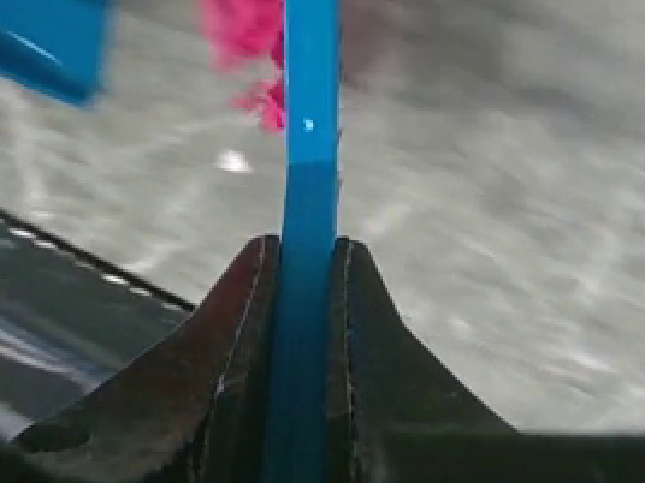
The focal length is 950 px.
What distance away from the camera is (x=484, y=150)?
268 mm

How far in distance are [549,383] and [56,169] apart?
0.19 m

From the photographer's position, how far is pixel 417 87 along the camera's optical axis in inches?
10.38

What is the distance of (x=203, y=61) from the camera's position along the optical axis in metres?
0.29

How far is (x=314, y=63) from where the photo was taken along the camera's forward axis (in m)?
0.14

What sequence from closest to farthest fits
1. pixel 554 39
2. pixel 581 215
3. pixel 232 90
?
pixel 554 39
pixel 581 215
pixel 232 90

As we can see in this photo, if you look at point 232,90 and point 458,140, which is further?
point 232,90

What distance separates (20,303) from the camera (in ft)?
1.31

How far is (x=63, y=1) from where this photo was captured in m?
0.29

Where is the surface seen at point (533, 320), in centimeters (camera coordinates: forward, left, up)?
(30.0, -6.6, -2.4)

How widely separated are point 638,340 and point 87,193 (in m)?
0.20

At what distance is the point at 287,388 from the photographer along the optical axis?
0.347 ft

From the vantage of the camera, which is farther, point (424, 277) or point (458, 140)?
point (424, 277)

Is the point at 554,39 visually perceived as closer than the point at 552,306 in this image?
Yes

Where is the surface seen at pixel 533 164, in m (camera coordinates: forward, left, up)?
(0.265, -0.059, 0.022)

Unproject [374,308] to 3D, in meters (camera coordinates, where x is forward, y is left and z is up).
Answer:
(0.110, -0.006, -0.007)

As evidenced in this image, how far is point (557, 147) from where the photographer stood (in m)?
0.26

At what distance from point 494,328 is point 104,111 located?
0.15 m

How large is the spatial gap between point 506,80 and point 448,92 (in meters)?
0.02

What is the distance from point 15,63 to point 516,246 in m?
0.17

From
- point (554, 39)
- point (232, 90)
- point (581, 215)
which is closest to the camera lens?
point (554, 39)

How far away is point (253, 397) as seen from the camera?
0.290ft

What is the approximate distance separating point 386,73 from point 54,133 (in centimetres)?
13.1
